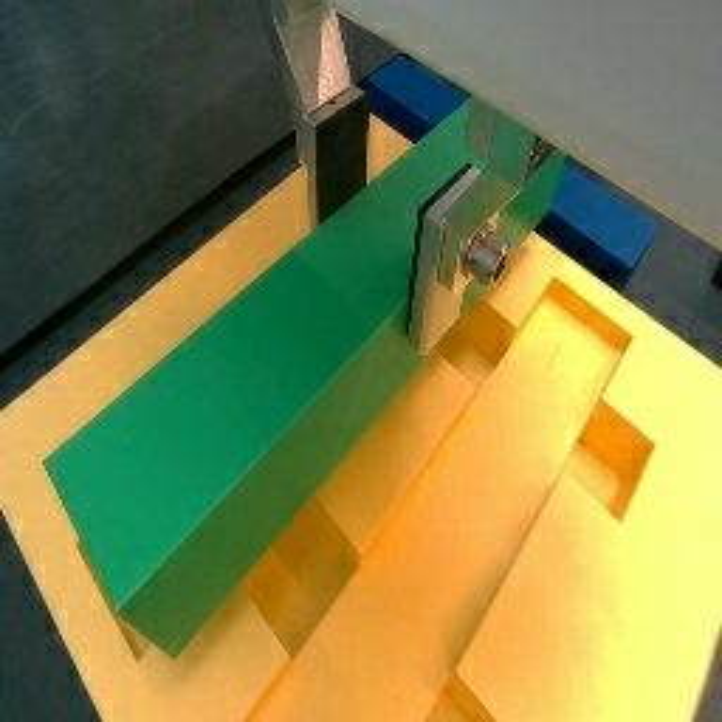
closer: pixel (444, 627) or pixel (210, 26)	pixel (444, 627)
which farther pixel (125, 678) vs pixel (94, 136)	pixel (94, 136)
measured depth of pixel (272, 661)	5.4 inches
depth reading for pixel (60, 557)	5.8 inches
